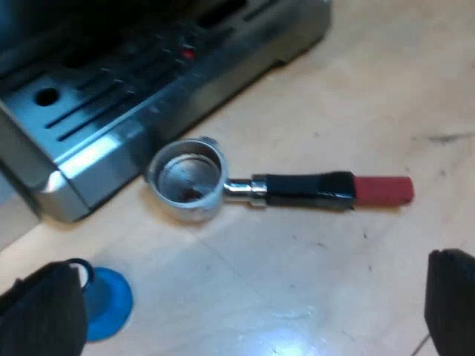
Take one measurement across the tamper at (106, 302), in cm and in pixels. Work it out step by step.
Real span ≈ 4.7 cm
Edge pixels: (97, 267), (114, 334)
Span in the image = sqrt((114 - 97)^2 + (334 - 267)^2) = 69 px
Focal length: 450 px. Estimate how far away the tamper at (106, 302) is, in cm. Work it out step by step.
Distance from the camera = focal length * real span / span in the image = 450 * 4.7 / 69 = 30.7 cm
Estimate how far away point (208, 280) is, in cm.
33.6
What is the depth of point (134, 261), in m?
0.340
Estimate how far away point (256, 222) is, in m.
0.362
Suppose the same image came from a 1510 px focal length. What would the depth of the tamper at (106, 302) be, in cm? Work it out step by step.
Distance from the camera = focal length * real span / span in the image = 1510 * 4.7 / 69 = 102.9 cm
